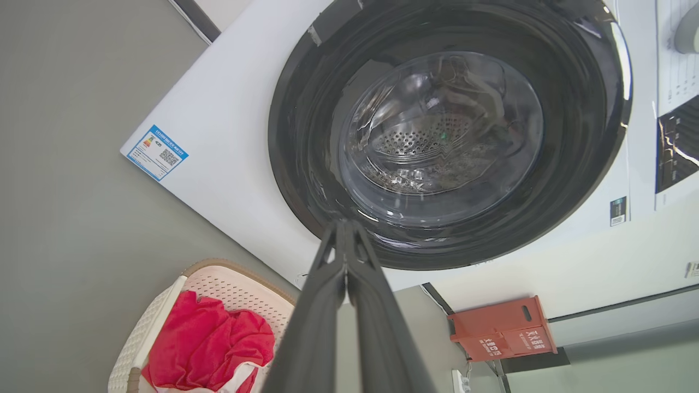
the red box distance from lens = 1.22 metres
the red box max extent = 0.44 metres
